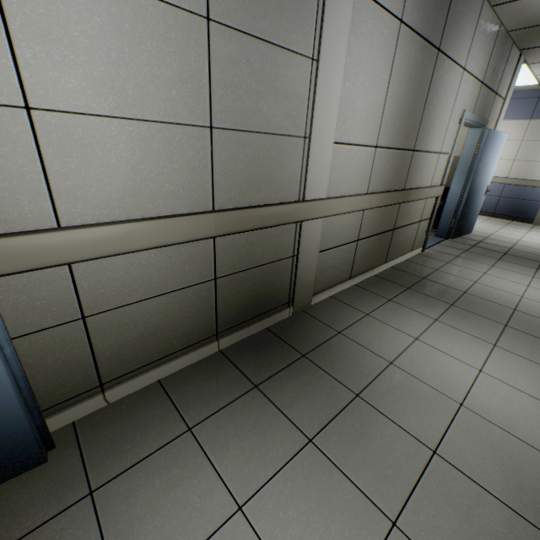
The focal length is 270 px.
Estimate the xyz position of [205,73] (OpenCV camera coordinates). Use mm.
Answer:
(-345, -1049, 1443)

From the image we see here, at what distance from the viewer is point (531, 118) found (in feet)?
23.4

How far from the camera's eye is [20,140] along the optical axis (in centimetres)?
107

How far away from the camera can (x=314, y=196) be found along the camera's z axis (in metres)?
2.34

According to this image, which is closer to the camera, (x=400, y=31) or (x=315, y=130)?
(x=315, y=130)

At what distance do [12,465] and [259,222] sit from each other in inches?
72.7

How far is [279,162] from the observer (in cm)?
199

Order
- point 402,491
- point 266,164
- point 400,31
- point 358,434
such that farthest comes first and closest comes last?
point 400,31 > point 266,164 > point 358,434 > point 402,491

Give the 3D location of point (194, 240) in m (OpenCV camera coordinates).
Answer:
(-0.47, -0.19, 1.69)

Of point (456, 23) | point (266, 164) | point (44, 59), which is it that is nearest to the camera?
point (44, 59)

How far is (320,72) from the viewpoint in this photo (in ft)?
6.31

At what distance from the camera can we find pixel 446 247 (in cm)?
513

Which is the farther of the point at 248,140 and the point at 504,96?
the point at 504,96

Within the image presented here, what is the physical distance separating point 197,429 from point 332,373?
1.03 m

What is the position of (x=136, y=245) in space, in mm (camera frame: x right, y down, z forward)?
(-726, -131, 1466)

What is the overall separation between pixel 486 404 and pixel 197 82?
273 centimetres

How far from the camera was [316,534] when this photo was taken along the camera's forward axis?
46.6 inches

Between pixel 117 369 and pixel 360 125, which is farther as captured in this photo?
pixel 360 125

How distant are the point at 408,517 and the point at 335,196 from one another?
2.29 meters

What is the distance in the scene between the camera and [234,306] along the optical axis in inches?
86.2

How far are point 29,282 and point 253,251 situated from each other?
4.35 feet

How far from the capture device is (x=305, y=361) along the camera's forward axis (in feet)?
7.06

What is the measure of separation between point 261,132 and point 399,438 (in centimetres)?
210
